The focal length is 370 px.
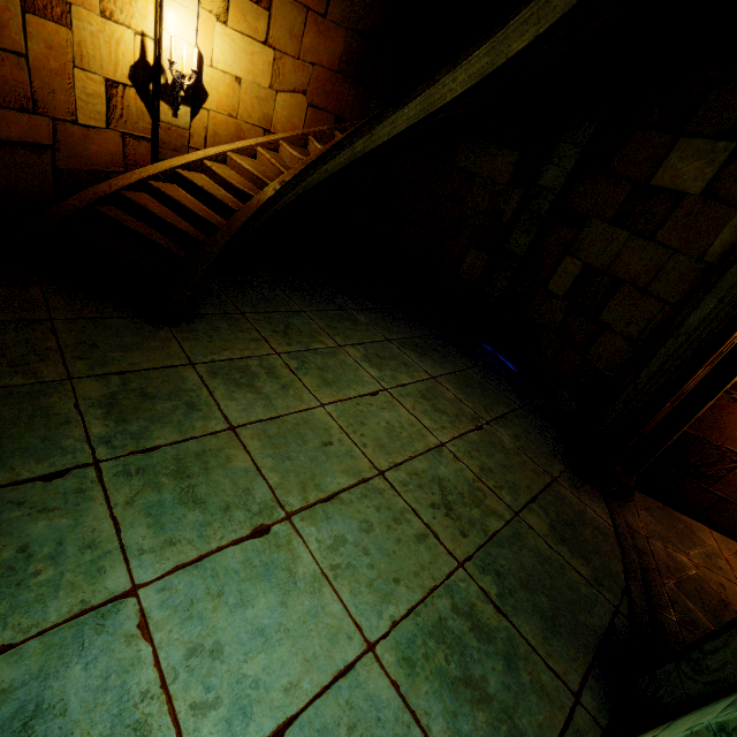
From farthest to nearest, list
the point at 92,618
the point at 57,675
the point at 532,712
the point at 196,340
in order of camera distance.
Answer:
the point at 196,340 → the point at 532,712 → the point at 92,618 → the point at 57,675

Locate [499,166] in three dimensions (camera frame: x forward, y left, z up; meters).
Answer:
(6.93, -2.46, 3.80)

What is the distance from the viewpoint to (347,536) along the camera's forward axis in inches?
124

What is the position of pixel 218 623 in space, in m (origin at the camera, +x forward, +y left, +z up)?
(2.34, 0.95, -1.62)

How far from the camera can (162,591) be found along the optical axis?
238cm

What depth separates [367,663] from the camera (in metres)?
2.42

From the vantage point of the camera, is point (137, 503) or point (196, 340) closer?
point (137, 503)

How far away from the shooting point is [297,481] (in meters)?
3.43

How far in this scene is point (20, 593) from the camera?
2.14 m

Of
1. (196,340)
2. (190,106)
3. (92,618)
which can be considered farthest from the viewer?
(190,106)

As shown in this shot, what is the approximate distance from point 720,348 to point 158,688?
5.69m

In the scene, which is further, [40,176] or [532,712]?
[40,176]

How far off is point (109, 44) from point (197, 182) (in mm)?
1863

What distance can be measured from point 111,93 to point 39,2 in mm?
1066

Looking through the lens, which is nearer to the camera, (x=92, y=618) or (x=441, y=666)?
(x=92, y=618)

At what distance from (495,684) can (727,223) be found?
5515 millimetres

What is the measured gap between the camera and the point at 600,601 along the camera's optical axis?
345cm

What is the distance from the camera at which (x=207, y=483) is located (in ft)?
10.2

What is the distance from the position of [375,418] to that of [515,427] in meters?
2.33

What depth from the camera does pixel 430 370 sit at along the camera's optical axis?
6172 millimetres

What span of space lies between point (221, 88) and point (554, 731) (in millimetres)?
8861

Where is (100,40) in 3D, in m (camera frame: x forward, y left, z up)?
(4.89, 3.56, 4.35)

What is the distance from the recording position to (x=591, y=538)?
162 inches
